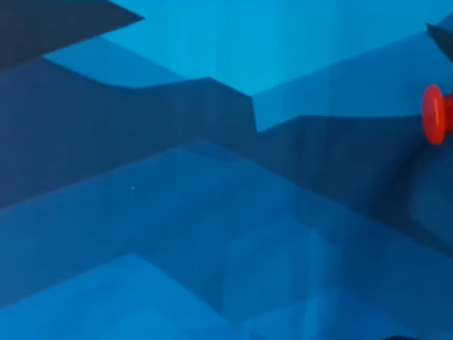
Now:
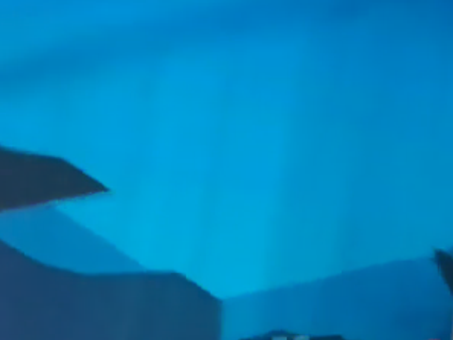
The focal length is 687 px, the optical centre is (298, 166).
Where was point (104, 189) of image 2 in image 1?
[140, 18]
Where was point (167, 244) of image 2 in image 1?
[196, 55]
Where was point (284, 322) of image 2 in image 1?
[306, 107]
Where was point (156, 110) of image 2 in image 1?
out of view
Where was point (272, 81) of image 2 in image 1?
out of view
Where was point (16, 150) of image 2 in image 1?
out of view
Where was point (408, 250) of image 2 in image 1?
[403, 30]
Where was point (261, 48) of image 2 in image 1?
out of view
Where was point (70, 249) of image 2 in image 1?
[122, 69]
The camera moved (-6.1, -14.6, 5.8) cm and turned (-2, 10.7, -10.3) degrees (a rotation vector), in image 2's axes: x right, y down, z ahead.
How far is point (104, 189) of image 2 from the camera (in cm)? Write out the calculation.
Same point in image 1: (140, 18)
Lens distortion: small
With the camera's turn undone = (140, 18) rotated by (2, -10.7, 10.3) degrees = (30, -57)
Shift in y = -57 − 189 = -246 px
Pixels from centre = -57 − 166 = -223 px
Depth = (focal length × move down − pixels from centre × move ahead) / shift = (687 × (-14.6) − (-223) × 5.8) / (-246) = (-10030.2 − (-1293.4)) / (-246) = -8736.8 / (-246) = 35.5 cm
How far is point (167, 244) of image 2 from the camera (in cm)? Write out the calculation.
Same point in image 1: (196, 55)
Lens distortion: small
With the camera's turn undone = (196, 55) rotated by (2, -10.7, 10.3) degrees = (84, -4)
Shift in y = -4 − 244 = -248 px
Pixels from centre = -4 − 166 = -170 px
Depth = (focal length × move down − pixels from centre × move ahead) / shift = (687 × (-14.6) − (-170) × 5.8) / (-248) = (-10030.2 − (-986)) / (-248) = -9044.2 / (-248) = 36.5 cm
